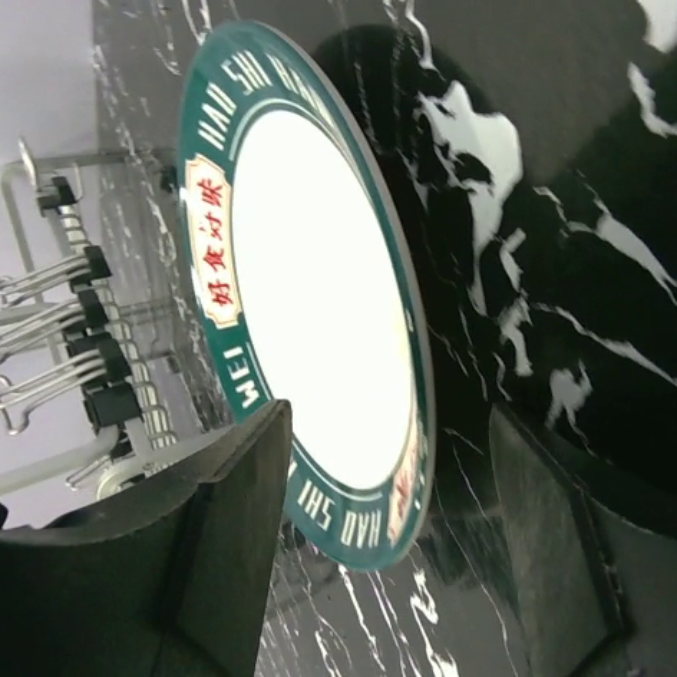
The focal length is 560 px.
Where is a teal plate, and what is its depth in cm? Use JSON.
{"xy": [307, 293], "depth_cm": 22.4}
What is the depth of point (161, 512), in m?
0.075
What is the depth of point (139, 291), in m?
0.597
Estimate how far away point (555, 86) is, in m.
0.112
